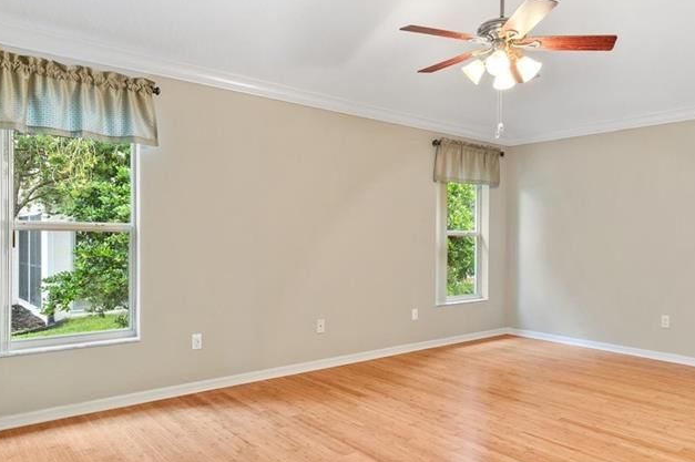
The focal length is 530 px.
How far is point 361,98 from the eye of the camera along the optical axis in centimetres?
497

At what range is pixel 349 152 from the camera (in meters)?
5.15

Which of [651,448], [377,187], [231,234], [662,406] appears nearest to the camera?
[651,448]

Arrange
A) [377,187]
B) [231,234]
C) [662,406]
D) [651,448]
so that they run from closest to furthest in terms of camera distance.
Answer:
[651,448] → [662,406] → [231,234] → [377,187]

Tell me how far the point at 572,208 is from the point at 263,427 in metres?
4.19

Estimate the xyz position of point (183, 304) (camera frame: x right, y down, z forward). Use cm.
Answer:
(-123, 57, 420)

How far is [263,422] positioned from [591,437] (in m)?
2.09

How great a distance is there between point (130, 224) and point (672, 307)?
493 centimetres

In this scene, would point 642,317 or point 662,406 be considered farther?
point 642,317

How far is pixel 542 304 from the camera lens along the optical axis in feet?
19.8

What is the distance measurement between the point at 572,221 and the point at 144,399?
461 cm

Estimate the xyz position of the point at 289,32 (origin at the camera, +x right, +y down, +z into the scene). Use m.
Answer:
(-0.36, -1.32, 3.63)

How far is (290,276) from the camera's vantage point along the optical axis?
4744mm

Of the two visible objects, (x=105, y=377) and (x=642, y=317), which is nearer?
(x=105, y=377)

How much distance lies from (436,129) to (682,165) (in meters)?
2.54

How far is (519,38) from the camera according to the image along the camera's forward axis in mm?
2579

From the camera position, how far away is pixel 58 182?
382 cm

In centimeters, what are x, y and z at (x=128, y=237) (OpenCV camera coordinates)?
(-156, 5, 406)

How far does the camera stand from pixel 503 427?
3.28 m

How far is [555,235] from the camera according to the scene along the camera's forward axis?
593 cm

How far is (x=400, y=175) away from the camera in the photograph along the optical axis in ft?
18.1

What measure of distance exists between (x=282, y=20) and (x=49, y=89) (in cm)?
156

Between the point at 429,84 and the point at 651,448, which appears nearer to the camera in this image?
the point at 651,448
